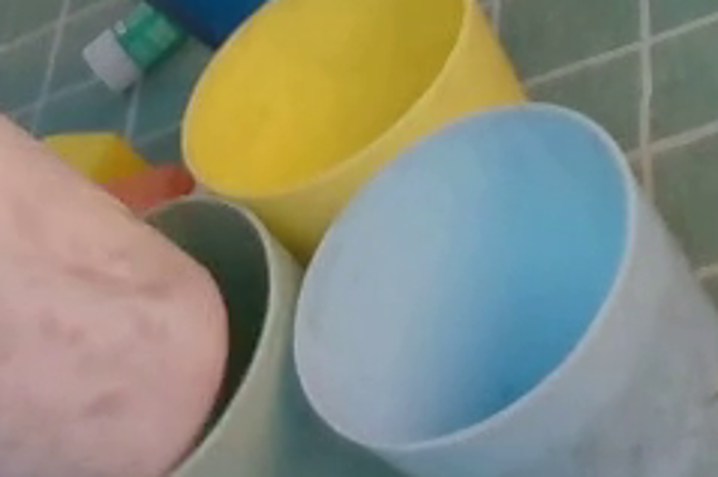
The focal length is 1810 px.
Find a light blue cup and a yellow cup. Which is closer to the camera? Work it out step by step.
Light blue cup: pixel (512, 334), depth ≈ 40.1 cm
Yellow cup: pixel (380, 49), depth ≈ 46.2 cm
Depths: 40.1 < 46.2
Closer: light blue cup
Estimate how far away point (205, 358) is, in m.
0.376
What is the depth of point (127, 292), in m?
0.362
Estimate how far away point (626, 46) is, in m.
0.498
